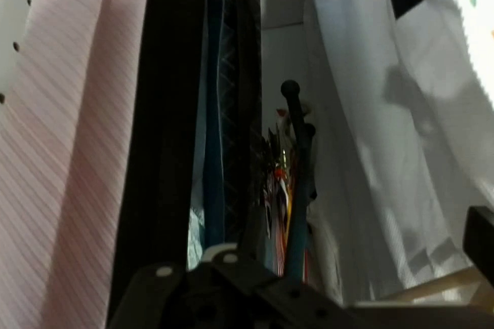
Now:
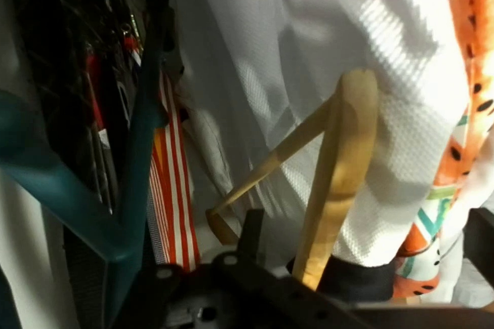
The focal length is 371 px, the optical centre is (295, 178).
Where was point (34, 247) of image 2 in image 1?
out of view
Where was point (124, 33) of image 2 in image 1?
[275, 164]
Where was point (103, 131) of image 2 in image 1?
hidden
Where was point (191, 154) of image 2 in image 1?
[310, 267]
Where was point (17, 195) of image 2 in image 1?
hidden
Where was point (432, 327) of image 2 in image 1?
on the gripper
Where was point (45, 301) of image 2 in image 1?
out of view
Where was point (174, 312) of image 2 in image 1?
on the gripper
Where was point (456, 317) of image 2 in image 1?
on the gripper
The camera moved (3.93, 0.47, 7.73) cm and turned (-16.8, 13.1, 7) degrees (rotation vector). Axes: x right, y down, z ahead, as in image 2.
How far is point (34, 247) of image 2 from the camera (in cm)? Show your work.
In image 1: out of view, so can't triangulate
Depth by eye ~ 26.9 cm
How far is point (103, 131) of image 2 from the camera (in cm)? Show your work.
In image 1: hidden, so can't triangulate
Depth by eye ~ 39.9 cm
